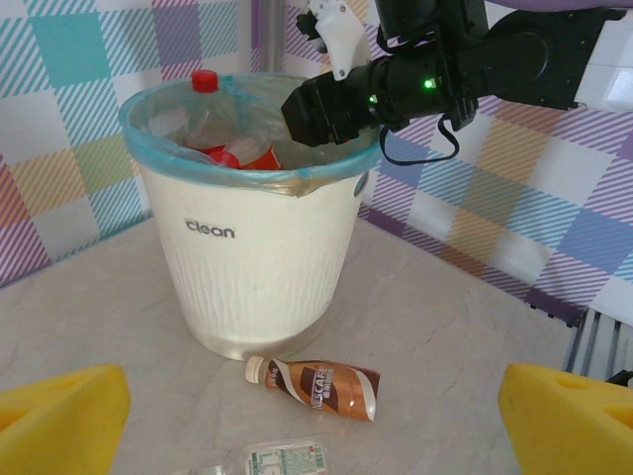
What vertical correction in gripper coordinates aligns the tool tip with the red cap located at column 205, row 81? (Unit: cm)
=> Up by 4.0 centimetres
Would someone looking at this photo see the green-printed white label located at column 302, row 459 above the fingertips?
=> No
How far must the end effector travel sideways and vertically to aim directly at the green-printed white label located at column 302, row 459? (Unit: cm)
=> Left by 0.9 centimetres, down by 28.5 centimetres
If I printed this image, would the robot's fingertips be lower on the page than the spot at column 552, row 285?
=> Yes
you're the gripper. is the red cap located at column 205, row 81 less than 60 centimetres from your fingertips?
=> Yes
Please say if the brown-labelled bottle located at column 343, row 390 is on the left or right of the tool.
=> Right
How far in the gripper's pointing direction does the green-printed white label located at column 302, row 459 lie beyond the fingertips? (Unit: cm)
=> 17.5 centimetres
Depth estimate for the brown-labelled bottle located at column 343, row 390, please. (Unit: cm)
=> 43.8 centimetres
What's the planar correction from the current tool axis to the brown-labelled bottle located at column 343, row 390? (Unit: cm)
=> Right by 3.7 centimetres, down by 27.4 centimetres
